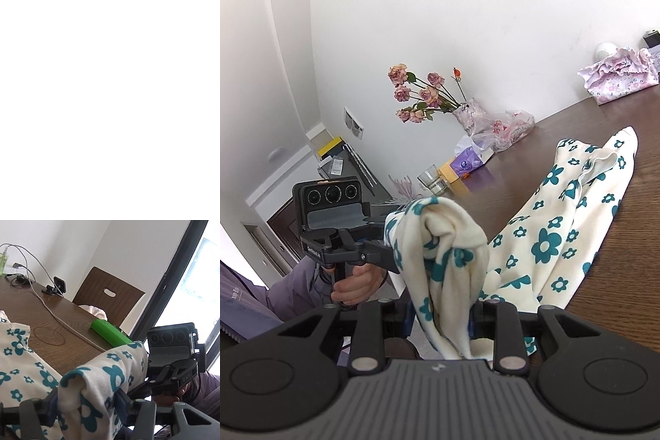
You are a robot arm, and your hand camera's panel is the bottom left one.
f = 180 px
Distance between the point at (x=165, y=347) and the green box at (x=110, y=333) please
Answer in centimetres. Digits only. 23.8
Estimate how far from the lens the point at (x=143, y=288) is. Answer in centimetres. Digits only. 138.1
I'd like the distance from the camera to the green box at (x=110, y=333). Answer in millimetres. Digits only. 527
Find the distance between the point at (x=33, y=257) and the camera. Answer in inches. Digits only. 36.2
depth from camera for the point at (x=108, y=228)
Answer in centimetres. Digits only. 135.6
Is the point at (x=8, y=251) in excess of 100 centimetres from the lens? No.
